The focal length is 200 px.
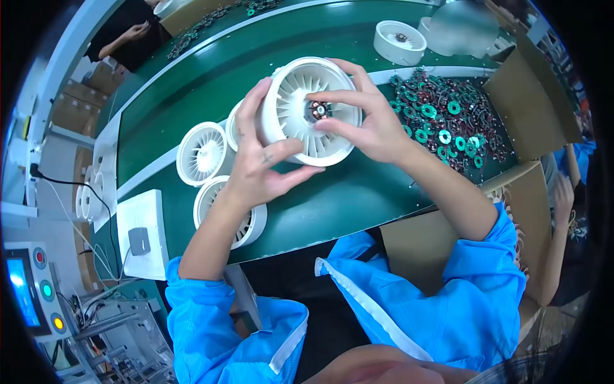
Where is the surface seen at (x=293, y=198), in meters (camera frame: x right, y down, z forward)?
(-0.018, -0.001, 0.396)

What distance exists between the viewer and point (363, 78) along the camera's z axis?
20.7 cm

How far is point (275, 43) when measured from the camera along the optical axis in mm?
432

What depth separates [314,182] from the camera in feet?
1.280

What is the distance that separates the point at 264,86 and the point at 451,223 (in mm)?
341

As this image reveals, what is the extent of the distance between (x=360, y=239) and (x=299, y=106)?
1.267 feet

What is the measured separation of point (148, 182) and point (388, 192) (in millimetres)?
646

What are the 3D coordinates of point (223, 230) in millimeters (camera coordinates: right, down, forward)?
(-117, 47, 272)

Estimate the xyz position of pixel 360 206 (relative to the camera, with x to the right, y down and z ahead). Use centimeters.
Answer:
(11.4, 1.6, 37.9)

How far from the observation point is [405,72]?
356mm

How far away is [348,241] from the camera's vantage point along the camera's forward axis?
0.495 metres

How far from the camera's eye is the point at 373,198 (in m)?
0.375

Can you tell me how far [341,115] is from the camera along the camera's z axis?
27.6 cm

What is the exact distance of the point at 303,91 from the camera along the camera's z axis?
0.750ft

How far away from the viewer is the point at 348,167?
0.377 metres
